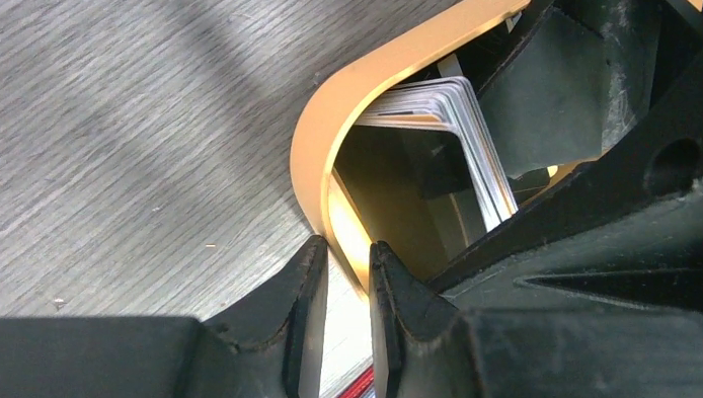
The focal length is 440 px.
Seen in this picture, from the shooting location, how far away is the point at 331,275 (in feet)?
0.629

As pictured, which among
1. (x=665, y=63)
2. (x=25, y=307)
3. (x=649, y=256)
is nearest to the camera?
(x=649, y=256)

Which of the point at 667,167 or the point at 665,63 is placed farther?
the point at 665,63

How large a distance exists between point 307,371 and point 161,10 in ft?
0.363

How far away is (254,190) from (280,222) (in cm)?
1.7

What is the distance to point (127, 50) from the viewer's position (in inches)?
5.09

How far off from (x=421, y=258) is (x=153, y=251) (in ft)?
0.310

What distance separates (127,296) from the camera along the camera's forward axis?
0.157 m

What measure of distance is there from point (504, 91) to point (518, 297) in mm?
63

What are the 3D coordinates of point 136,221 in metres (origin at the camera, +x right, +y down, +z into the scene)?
(-0.073, 0.008, 0.149)

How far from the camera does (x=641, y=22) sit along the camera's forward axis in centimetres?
11.5

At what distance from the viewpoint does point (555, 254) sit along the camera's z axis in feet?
0.291

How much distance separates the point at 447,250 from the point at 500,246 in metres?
0.049

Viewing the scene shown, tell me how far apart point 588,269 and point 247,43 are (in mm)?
118

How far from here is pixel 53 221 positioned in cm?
13.8

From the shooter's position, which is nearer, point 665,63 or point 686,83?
point 686,83

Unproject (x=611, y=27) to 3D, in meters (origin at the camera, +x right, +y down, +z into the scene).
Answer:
(0.070, -0.046, 0.116)

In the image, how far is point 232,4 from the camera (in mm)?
136

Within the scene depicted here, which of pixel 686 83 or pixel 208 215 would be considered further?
pixel 208 215

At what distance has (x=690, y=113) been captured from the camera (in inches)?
2.51

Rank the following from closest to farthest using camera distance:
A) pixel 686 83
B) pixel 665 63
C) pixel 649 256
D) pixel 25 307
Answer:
pixel 686 83 → pixel 649 256 → pixel 665 63 → pixel 25 307

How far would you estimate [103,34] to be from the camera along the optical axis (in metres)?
0.125

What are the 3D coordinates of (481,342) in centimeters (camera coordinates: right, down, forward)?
(1.0, 1.1, 3.3)
